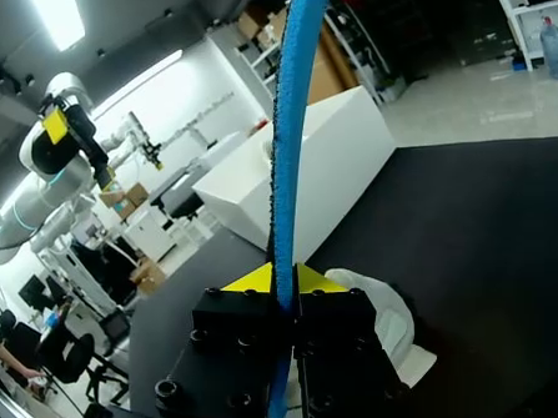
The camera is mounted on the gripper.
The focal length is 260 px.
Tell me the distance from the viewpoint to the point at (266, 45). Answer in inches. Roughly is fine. 159 in.
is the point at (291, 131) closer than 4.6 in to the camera Yes.
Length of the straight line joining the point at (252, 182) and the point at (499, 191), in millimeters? 579 mm.
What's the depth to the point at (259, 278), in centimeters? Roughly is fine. 10 cm.
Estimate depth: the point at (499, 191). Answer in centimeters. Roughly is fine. 24 cm.
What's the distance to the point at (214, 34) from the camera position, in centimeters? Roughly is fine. 417 cm.
